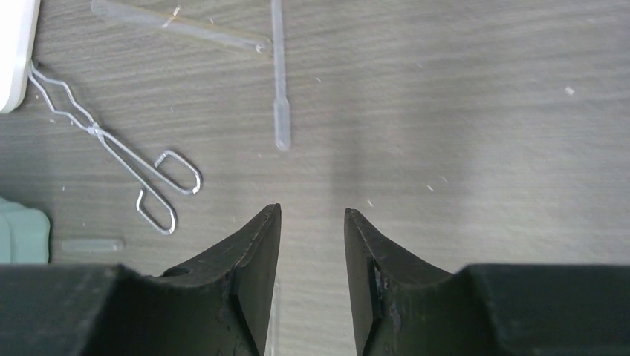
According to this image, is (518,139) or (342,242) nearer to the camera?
(518,139)

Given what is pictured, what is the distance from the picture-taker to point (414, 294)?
0.045 meters

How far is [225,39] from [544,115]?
242mm

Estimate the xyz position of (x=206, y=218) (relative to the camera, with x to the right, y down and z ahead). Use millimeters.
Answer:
(-101, 36, 291)

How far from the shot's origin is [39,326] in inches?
1.18

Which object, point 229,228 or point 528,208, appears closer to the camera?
point 528,208

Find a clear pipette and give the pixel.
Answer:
[280, 81]

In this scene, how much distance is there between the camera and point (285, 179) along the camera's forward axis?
26.3 cm

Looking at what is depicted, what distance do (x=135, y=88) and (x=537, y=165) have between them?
0.337 metres

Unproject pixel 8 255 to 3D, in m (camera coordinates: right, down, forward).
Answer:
(-0.304, 0.075, 0.314)

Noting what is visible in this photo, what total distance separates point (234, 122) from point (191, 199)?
84 millimetres

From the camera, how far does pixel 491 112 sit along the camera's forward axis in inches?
8.36

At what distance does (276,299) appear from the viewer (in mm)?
277

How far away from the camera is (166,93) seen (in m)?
0.290

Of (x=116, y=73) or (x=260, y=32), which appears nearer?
(x=260, y=32)

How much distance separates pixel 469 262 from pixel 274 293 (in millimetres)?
159

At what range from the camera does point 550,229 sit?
209mm

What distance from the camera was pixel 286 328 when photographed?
0.277 metres
